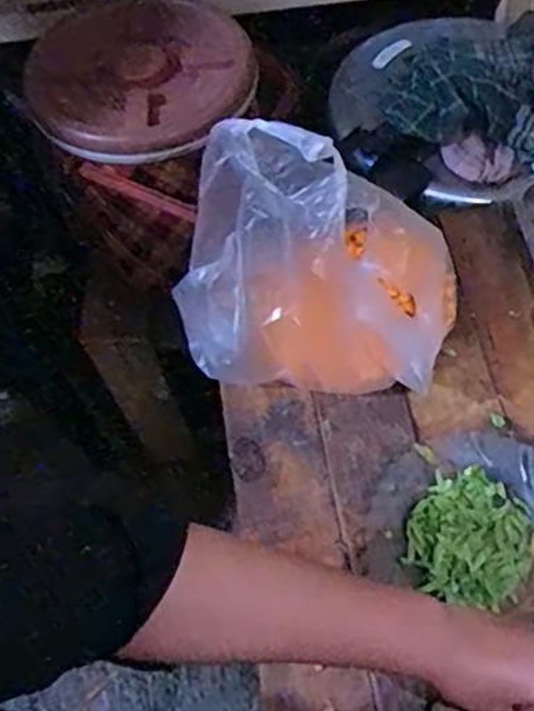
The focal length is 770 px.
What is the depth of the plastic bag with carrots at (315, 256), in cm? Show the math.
Endpoints: (174, 292), (457, 294)
Physical size ~ 23.8 cm
Size in the image = sqrt((457 - 174)**2 + (294 - 292)**2) = 283 px
Depth = focal length * physical size / size in the image = 770 * 23.8 / 283 = 64.8 cm
